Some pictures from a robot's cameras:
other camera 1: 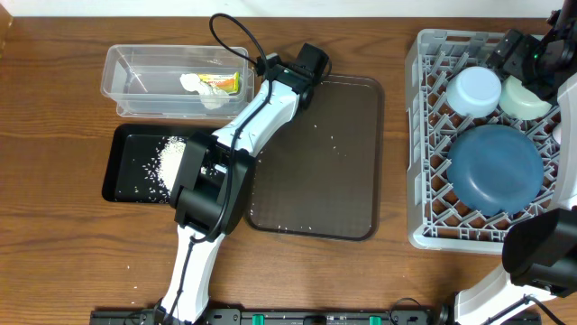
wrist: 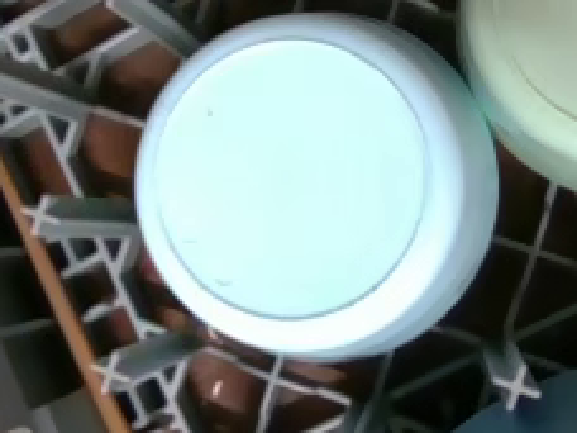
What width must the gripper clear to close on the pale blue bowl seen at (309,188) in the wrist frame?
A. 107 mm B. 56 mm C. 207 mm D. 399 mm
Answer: A. 107 mm
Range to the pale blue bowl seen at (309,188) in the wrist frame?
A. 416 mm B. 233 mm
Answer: B. 233 mm
